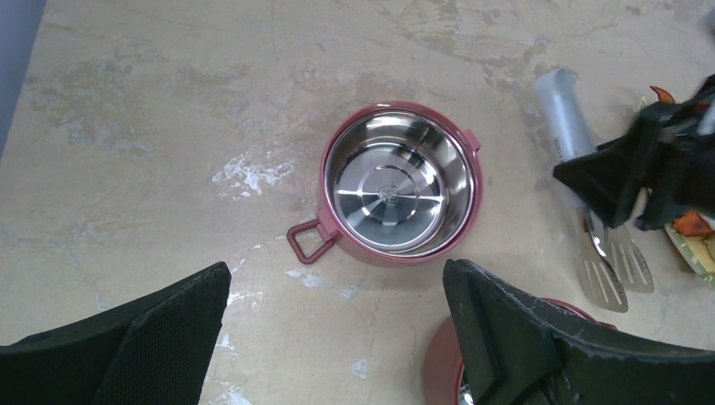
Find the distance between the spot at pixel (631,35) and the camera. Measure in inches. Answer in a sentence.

The z-distance from the camera to the spot at pixel (631,35) is 18.8 inches.

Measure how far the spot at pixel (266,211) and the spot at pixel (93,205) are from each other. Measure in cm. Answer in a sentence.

distance from the spot at pixel (266,211) to the spot at pixel (93,205) is roughly 15.5 centimetres

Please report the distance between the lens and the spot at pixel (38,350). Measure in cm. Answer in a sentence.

The range from the camera to the spot at pixel (38,350) is 6.4 centimetres.

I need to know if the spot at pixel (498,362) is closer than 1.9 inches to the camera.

nope

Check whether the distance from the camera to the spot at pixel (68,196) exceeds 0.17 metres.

yep

